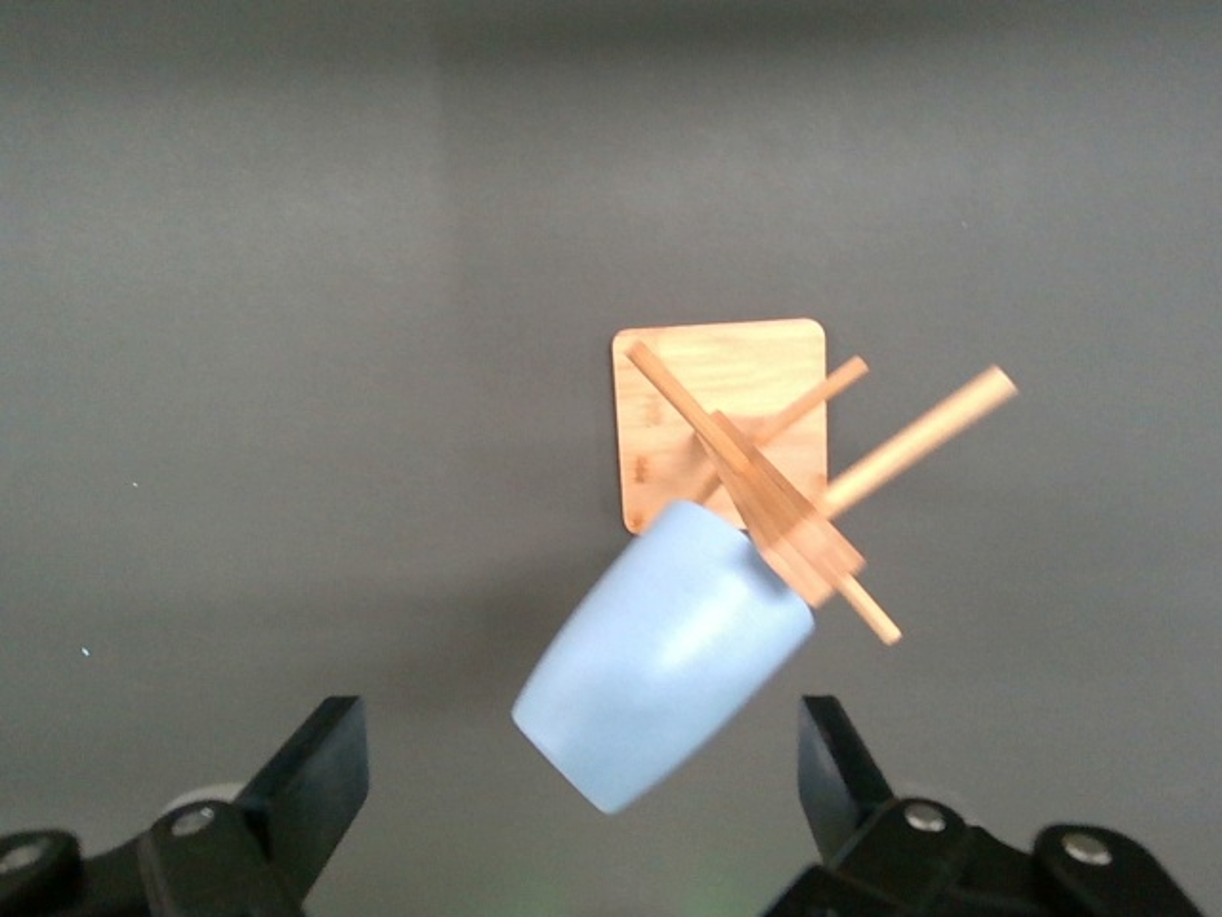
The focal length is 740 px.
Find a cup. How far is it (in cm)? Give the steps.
Pixel: (690, 621)
Edge pixels: (591, 591), (723, 723)
Span in the image = √((723 − 591)² + (723 − 591)²) = 187 px
Physical span ≈ 7.0 cm
Distance = focal length × physical span / span in the image = 740 × 7.0 / 187 = 27.7 cm
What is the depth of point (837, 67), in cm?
53.9
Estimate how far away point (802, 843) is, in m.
0.646
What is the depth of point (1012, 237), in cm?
55.7
